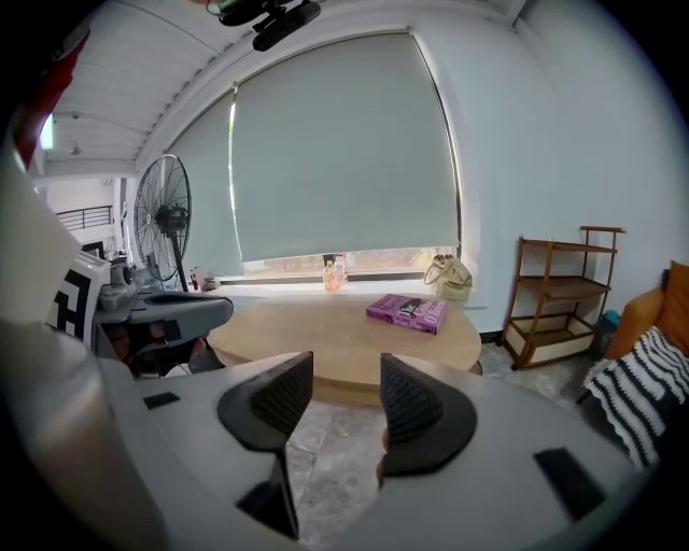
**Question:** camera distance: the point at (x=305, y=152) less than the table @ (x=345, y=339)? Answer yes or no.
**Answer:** No.

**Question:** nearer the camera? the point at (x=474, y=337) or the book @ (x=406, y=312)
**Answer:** The point at (x=474, y=337), I think.

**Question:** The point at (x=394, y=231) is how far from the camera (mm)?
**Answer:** The camera is 1002 mm from the point at (x=394, y=231).

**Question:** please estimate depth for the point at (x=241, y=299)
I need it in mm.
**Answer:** It's about 1184 mm away.

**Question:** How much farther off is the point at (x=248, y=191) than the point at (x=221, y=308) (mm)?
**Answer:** That's about 1003 mm.

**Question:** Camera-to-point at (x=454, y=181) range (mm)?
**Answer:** 830 mm from the camera.

